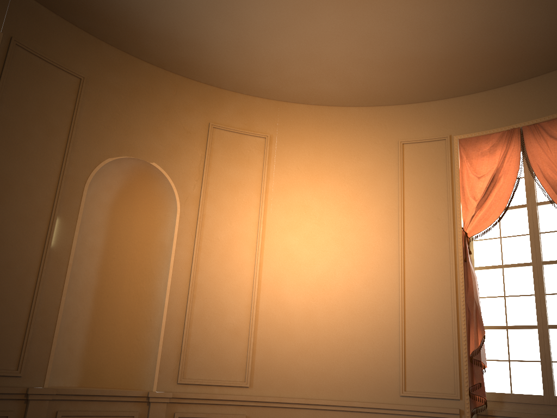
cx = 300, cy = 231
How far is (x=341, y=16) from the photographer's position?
4.42 meters

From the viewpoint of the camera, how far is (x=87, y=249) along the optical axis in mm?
4821

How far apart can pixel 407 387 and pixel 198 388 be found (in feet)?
6.76

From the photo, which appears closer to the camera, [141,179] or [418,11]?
[418,11]

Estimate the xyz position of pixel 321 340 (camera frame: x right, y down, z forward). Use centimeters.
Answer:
(21, 115, 505)

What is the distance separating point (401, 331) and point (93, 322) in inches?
122

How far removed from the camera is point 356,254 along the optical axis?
5303 mm

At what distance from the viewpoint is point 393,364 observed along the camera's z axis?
4897 mm

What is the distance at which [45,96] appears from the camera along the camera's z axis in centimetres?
440

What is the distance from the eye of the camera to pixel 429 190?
5.34m

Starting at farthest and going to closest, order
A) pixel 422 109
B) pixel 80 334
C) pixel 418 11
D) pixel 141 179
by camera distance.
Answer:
pixel 422 109 → pixel 141 179 → pixel 80 334 → pixel 418 11

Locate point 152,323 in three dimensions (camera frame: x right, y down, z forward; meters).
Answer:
(-1.50, 0.92, 4.85)

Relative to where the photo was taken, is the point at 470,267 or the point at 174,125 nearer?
the point at 470,267

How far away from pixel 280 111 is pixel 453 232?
2.45 metres

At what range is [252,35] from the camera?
4.73 meters

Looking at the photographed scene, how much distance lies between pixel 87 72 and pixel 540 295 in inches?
195

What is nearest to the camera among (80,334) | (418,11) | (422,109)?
(418,11)

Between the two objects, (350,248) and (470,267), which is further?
(350,248)

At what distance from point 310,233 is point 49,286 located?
2.62 m

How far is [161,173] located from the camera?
5.08m

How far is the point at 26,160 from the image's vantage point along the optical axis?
419 centimetres

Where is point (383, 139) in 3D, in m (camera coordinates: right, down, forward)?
(0.97, -1.08, 5.67)

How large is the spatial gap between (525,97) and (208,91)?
137 inches
